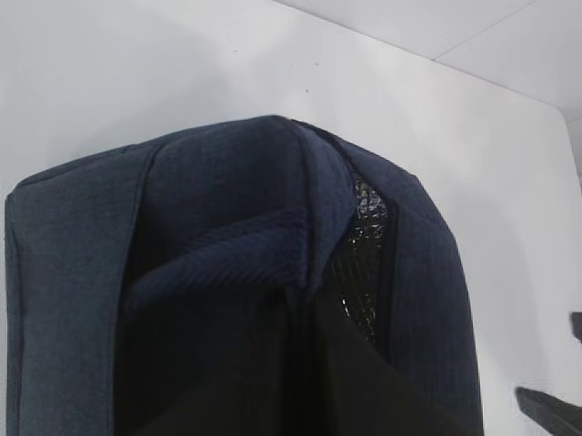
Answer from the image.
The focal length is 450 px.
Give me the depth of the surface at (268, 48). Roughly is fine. roughly 16 inches
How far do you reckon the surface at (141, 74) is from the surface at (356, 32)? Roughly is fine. roughly 10 inches
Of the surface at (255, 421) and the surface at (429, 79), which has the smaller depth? the surface at (255, 421)
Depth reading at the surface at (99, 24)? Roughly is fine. roughly 13 inches
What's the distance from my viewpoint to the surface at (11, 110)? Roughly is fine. roughly 11 inches
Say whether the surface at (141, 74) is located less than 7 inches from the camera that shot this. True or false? false
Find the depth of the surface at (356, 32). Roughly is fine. roughly 19 inches
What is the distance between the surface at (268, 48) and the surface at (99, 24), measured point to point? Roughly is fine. roughly 6 inches
